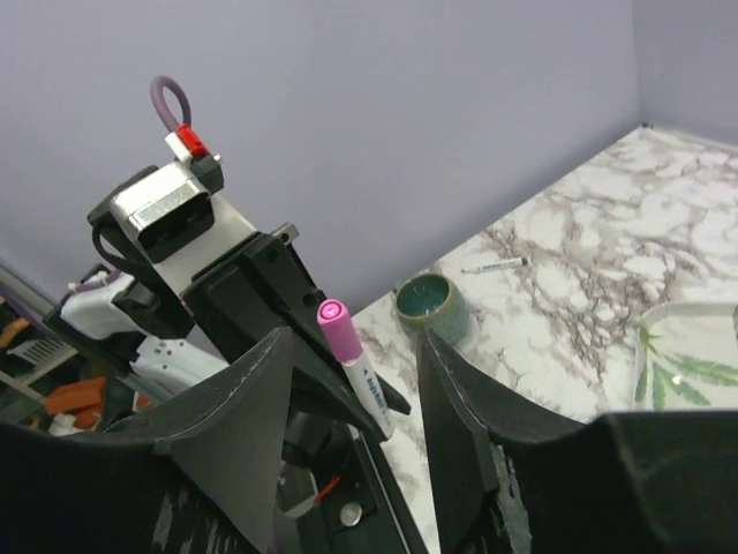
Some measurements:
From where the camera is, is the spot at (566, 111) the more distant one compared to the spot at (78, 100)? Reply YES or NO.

YES

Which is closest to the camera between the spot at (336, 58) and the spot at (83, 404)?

spot at (336, 58)

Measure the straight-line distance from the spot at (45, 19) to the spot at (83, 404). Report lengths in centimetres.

203.5

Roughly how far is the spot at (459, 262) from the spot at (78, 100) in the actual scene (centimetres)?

61.3

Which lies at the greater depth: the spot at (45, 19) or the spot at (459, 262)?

spot at (459, 262)

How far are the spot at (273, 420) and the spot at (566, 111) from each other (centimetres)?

86.0

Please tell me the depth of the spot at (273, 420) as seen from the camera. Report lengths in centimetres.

11.6

